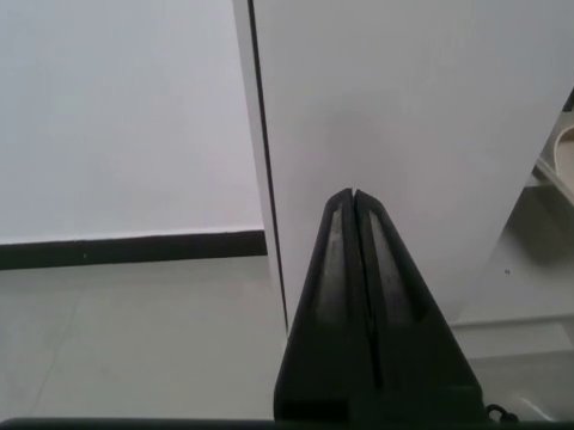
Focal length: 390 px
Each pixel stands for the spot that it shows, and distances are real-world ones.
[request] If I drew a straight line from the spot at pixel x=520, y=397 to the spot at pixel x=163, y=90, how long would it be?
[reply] 69.4 centimeters
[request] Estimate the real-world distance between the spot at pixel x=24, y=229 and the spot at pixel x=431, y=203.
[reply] ~69.3 centimeters
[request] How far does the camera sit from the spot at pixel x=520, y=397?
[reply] It's 56.8 centimeters away.
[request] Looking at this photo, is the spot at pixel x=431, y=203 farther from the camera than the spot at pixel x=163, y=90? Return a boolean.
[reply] false
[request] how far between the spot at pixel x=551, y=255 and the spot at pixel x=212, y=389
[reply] approx 56.2 centimeters
